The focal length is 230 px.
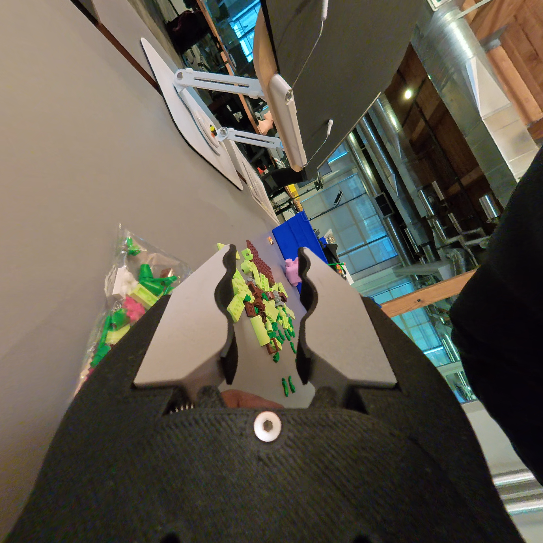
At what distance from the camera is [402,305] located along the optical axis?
282.2 cm

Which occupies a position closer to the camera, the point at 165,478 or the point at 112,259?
the point at 165,478

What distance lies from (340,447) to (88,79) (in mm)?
260

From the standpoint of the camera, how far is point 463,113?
2.32m

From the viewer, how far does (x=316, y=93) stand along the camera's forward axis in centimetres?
33.7

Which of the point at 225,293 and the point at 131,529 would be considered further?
the point at 225,293

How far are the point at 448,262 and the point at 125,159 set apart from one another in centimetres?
490.0

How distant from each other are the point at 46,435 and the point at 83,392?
0.03 meters

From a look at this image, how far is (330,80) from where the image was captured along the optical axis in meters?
0.34

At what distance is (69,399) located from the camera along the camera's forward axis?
0.08 meters

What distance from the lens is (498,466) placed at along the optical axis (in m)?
2.43

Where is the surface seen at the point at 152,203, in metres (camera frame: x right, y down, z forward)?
(-0.093, -0.053, 0.177)

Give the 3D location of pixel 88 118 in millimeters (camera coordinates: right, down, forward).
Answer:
(-121, -101, 150)

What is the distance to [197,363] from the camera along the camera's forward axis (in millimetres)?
67

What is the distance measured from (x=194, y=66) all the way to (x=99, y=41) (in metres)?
5.29

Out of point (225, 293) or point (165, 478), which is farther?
point (225, 293)

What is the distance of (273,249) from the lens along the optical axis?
54.2cm
